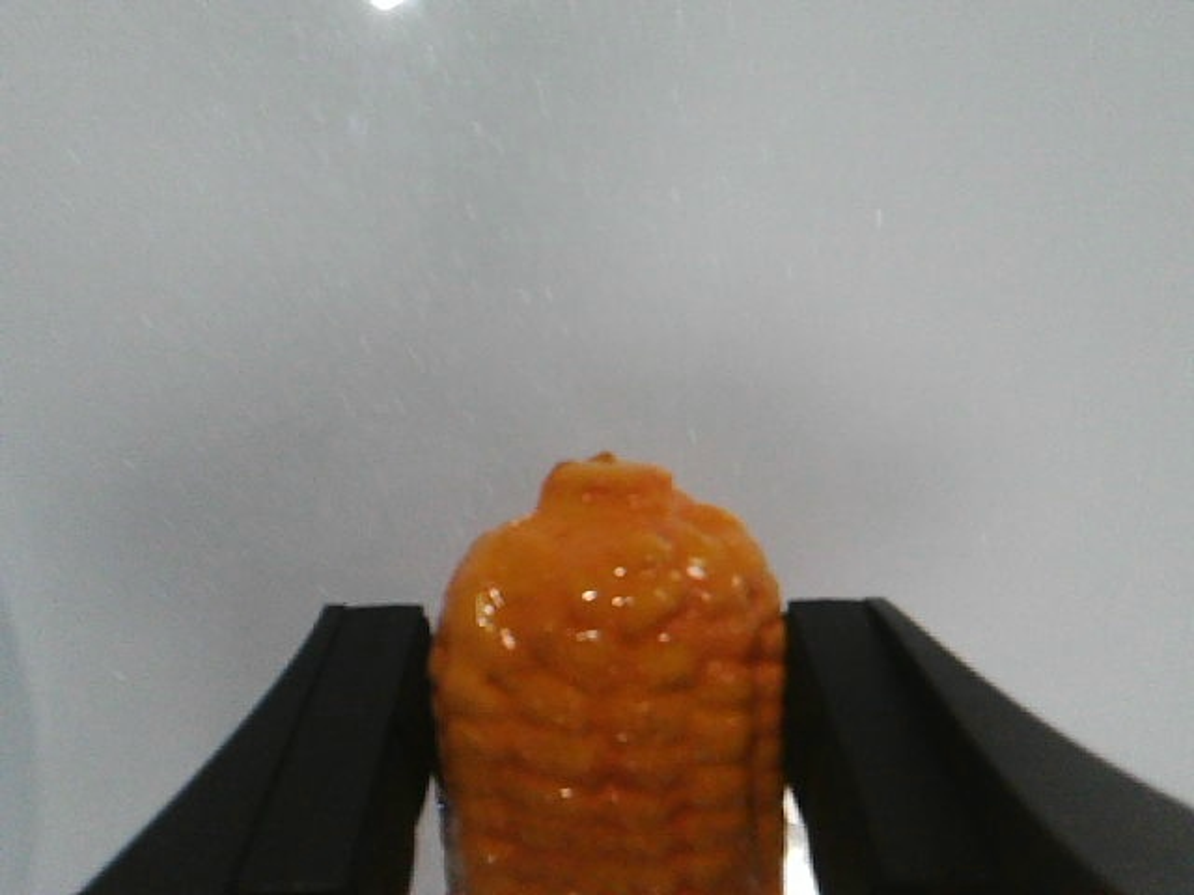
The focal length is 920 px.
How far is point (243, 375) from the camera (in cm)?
17.5
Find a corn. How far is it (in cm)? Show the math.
Pixel: (607, 653)
Edge pixels: (431, 674), (782, 674)
Size in pixels = 782 - 431 = 351 px
Real size ≈ 4.0 cm
Distance from the camera = focal length * real size / size in pixels = 920 * 4.0 / 351 = 10.5 cm
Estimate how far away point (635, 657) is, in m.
0.097
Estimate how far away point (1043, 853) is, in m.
0.072
